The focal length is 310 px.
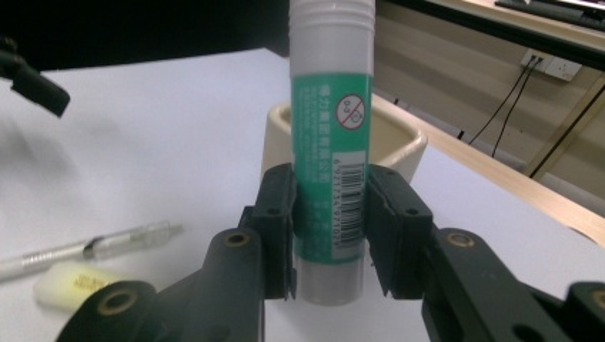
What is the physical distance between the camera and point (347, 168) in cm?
9.0

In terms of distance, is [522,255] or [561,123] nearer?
[522,255]

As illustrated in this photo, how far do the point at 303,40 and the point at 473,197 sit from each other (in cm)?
30.9

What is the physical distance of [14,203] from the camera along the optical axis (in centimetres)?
23.2

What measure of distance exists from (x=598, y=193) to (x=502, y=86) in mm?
530

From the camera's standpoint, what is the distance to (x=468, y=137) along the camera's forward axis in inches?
59.00

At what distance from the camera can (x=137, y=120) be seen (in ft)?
1.127

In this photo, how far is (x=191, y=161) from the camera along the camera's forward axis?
302mm

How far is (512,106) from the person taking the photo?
123.9cm

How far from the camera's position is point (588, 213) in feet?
1.229

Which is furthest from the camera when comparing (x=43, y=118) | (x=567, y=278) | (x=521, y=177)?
(x=521, y=177)

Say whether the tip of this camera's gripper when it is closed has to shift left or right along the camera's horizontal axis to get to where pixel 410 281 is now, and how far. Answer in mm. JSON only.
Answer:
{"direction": "right", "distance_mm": 18}

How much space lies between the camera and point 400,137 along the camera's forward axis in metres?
0.203

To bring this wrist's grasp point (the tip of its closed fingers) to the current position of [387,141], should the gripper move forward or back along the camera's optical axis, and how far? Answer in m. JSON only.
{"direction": "forward", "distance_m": 0.100}

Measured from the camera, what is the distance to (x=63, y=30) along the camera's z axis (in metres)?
0.506

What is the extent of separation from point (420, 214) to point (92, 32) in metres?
0.652

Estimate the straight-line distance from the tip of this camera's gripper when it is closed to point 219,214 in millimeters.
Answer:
165

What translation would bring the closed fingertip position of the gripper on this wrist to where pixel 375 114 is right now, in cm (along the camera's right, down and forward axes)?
(4.2, -4.5, 10.2)

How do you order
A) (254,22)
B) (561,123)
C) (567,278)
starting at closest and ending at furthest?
(567,278), (254,22), (561,123)

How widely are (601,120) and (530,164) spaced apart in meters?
0.268

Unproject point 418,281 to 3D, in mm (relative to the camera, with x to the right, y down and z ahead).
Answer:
(29, 27, 76)

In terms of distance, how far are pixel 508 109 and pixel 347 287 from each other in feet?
4.764

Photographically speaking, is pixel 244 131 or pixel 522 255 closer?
pixel 522 255

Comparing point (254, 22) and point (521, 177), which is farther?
point (254, 22)

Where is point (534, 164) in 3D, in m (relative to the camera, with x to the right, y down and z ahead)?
(0.957, -0.024, 1.267)

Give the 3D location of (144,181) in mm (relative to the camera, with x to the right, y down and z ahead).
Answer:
(-138, 10, 271)

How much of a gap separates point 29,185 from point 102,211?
0.221ft
